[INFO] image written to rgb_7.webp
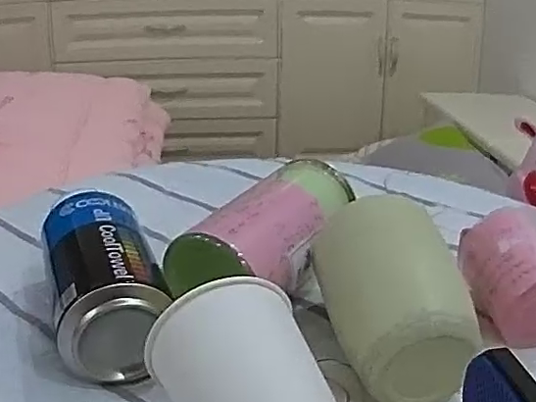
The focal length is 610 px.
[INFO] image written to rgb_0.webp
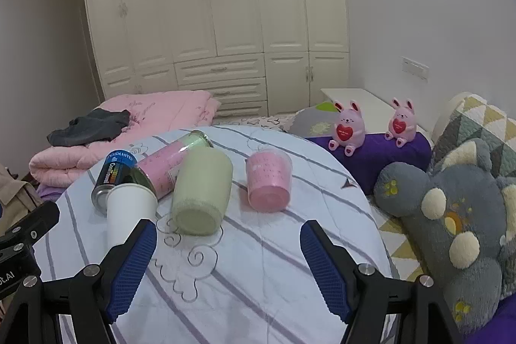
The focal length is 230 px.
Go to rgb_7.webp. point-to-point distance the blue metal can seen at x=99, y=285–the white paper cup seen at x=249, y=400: 9.8 cm
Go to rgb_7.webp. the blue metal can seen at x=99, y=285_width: 5.5 cm
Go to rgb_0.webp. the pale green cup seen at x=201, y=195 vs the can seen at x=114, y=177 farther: The can
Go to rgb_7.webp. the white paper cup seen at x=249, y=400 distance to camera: 21.6 cm
